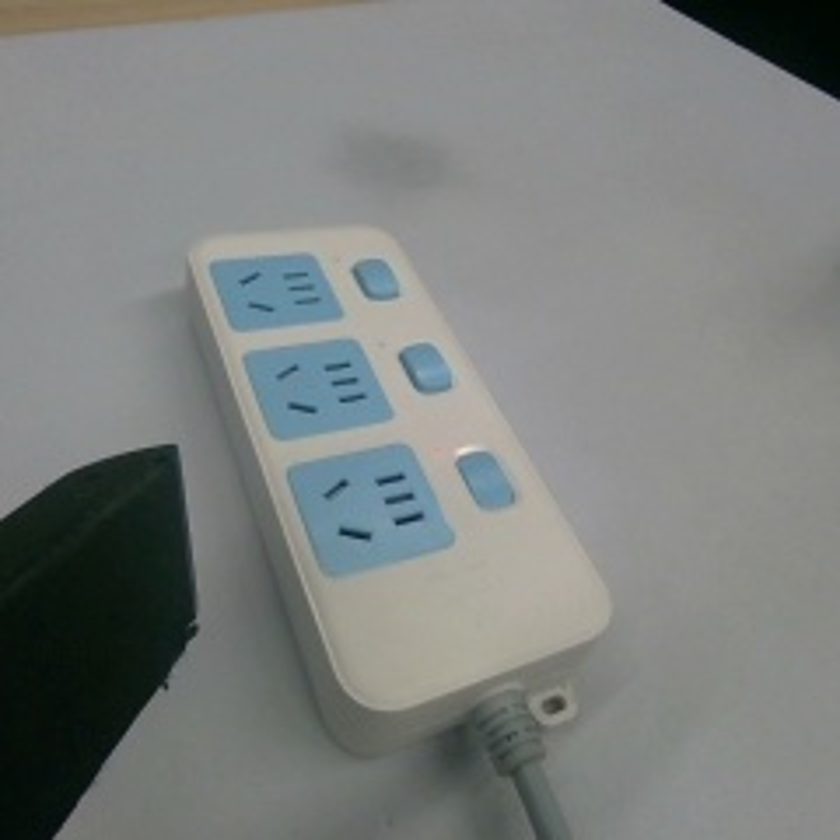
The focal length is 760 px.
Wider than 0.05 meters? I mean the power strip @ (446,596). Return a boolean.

True

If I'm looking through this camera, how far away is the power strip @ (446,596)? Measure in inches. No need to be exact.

7

